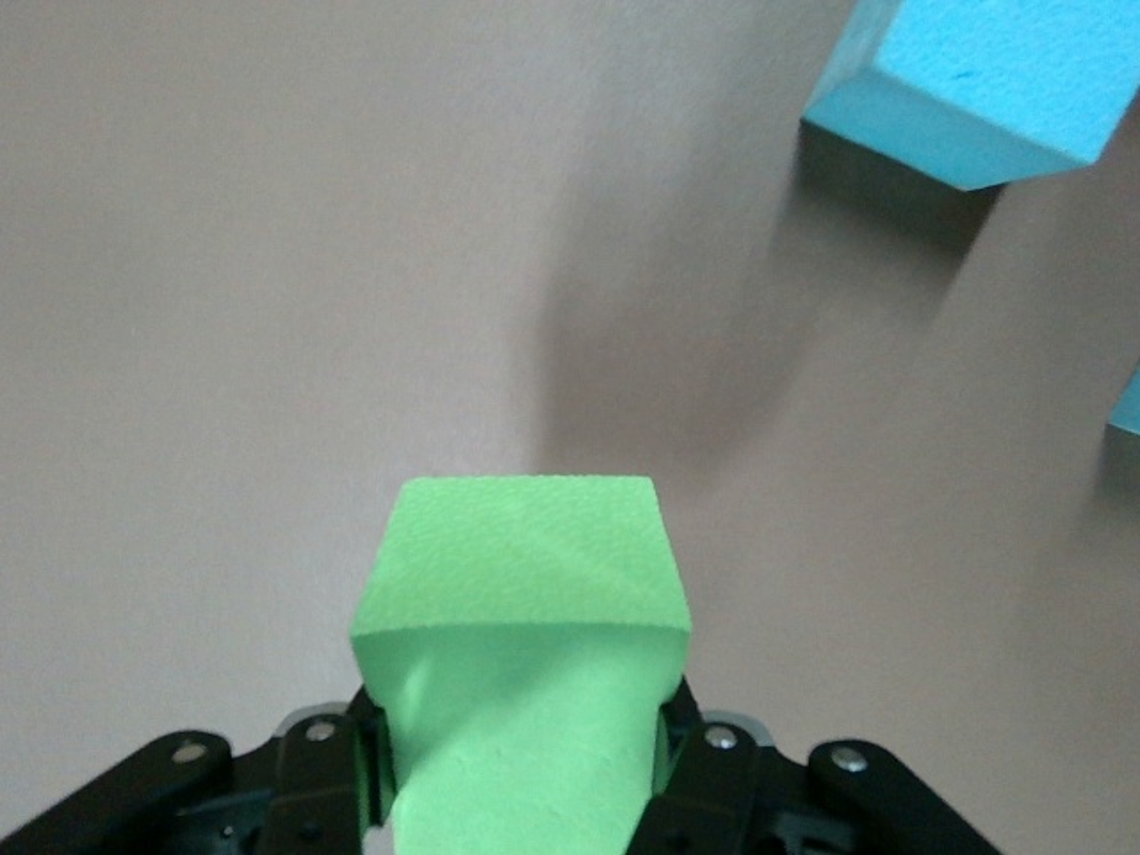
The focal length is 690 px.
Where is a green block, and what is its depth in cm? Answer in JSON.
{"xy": [521, 627], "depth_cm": 12.2}
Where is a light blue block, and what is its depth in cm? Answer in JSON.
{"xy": [984, 93], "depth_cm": 15.9}
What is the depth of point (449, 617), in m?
0.123
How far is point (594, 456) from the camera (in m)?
0.247
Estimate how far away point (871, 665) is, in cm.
26.0
